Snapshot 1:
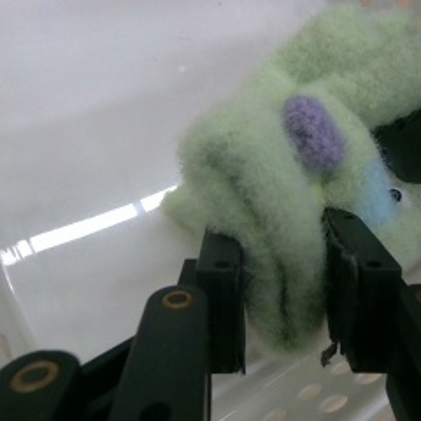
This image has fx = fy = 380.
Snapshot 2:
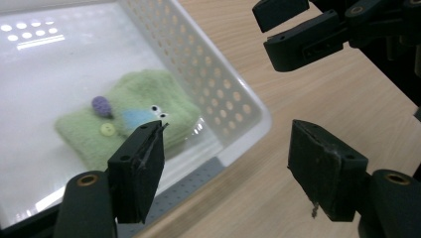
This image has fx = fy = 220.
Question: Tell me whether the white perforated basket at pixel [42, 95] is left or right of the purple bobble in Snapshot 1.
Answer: left

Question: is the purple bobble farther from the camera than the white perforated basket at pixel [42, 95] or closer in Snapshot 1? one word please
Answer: closer

